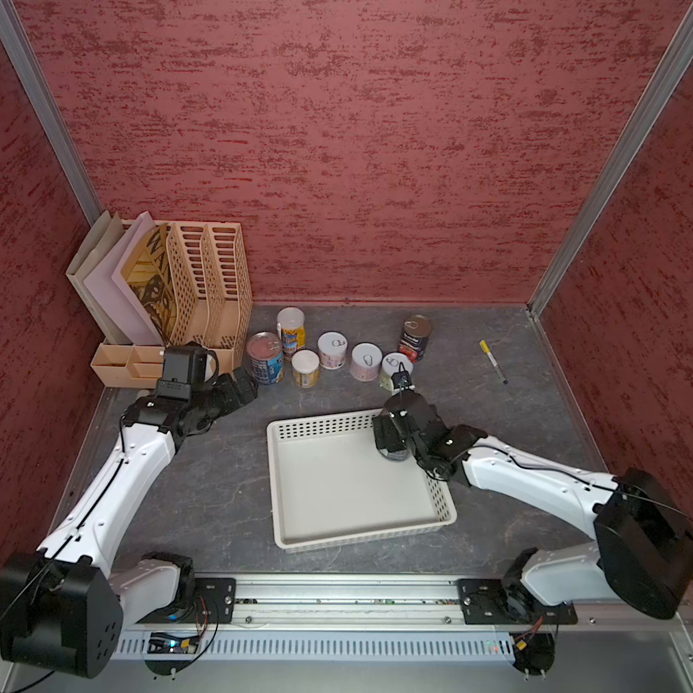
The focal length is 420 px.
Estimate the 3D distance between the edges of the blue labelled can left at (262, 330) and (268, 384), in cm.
13.3
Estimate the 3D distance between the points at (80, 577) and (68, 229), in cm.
81.0
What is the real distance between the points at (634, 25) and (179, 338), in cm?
113.5
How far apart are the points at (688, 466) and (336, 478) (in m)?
0.653
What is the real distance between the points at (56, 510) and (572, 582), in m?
0.970
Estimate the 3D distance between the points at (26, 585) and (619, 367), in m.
1.106
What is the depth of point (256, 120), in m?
0.860
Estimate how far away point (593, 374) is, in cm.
102.8
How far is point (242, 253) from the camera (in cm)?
108.7
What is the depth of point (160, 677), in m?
0.691
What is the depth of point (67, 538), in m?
0.422
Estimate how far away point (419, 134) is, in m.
0.880
